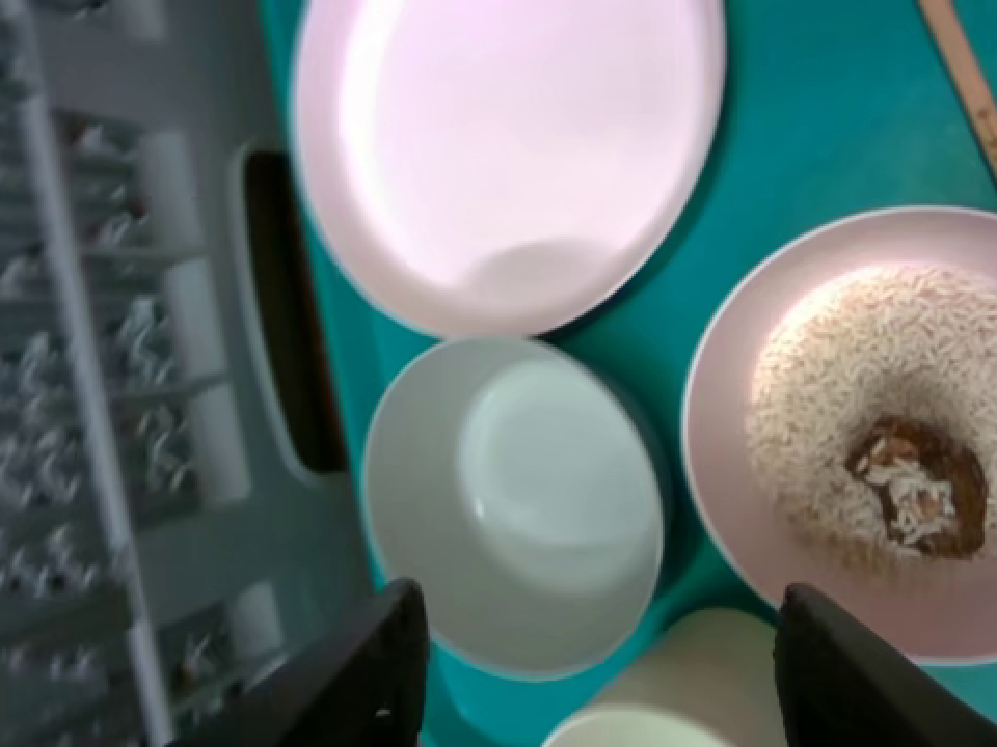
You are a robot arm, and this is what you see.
### Gripper-to-teal tray @ (846, 137) alignment offset, please. Tell me briefly.
Slide 7.9 cm right and 4.9 cm up.

### How far forward until the jaws are level with the teal tray @ (846, 137)? Tell me briefly.
15.7 cm.

